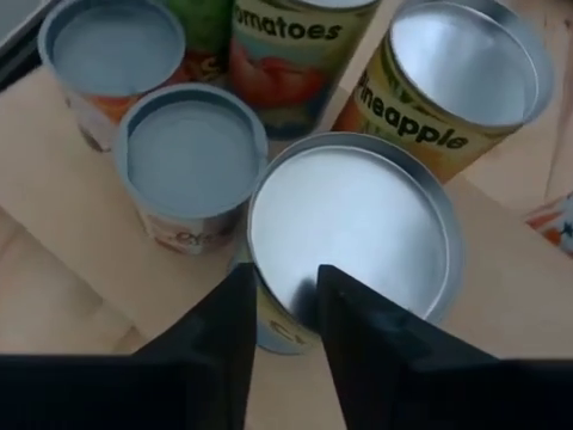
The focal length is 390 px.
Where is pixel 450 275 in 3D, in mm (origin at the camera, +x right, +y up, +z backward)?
(50, -18, -121)

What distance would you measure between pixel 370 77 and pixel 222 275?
117 millimetres

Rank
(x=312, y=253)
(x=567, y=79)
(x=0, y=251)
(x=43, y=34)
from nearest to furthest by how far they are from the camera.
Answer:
1. (x=312, y=253)
2. (x=43, y=34)
3. (x=0, y=251)
4. (x=567, y=79)

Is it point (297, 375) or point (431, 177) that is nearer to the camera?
point (431, 177)

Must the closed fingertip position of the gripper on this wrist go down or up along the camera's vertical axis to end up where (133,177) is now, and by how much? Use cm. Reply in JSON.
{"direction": "up", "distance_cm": 3.5}

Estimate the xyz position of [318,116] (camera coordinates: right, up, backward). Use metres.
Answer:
(0.018, 0.057, -0.226)

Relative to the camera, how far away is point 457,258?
4.87 inches

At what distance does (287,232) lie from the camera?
4.52 inches

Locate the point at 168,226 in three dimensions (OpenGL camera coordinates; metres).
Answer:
(-0.050, -0.005, -0.162)

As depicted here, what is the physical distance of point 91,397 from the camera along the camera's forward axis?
0.111 feet

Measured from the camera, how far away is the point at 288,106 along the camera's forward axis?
0.207m

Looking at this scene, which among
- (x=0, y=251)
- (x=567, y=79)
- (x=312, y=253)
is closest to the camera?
(x=312, y=253)

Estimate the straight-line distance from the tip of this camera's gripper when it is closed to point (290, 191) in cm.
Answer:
2.9

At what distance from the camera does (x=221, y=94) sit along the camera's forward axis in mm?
170

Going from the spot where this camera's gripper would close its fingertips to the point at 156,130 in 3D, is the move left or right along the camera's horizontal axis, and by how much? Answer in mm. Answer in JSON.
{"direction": "left", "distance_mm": 58}

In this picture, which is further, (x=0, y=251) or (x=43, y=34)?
(x=0, y=251)

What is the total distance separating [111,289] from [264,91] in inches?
4.97

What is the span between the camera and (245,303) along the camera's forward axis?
0.262ft

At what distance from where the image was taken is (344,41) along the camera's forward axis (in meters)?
0.168

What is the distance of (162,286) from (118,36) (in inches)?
4.80

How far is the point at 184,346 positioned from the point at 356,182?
84 millimetres

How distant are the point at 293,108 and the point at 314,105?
0.039ft

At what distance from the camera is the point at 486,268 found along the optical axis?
0.238m

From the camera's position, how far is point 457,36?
0.157 m

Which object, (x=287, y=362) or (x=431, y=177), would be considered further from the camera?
(x=287, y=362)

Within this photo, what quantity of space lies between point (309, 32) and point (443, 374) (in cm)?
14.5

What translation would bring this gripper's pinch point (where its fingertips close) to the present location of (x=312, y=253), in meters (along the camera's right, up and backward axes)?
(0.005, 0.009, -0.004)
